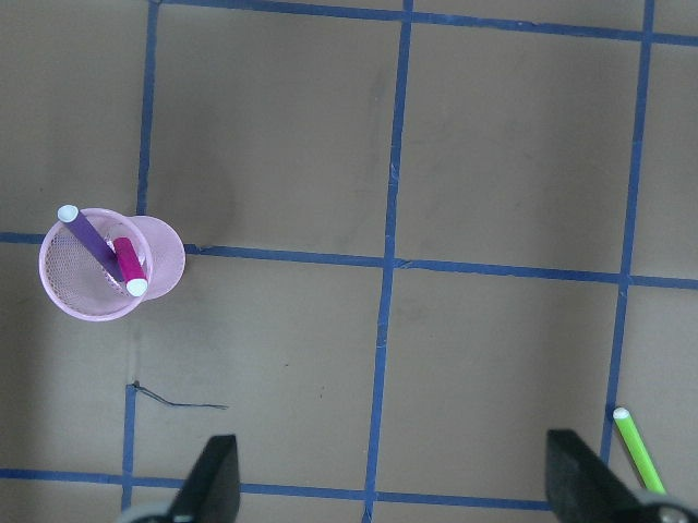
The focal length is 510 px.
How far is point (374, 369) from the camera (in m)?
0.51
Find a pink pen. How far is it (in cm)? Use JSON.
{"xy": [136, 283], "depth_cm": 38.3}
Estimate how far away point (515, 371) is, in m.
0.51
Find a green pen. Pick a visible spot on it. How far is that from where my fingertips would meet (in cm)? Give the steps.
Where the fingertips would meet: pixel (388, 444), depth: about 16.0 cm
Green pen: pixel (628, 430), depth: about 50.7 cm
Forward = object depth - fingertip depth = 50.7 - 16.0 = 34.7 cm
Right of the fingertips: about 26.6 cm
Down from the fingertips: about 11.2 cm
Distance = sqrt(forward^2 + right^2 + down^2) = sqrt(34.7^2 + 26.6^2 + 11.2^2) = 45.1 cm
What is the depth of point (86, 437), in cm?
51.0
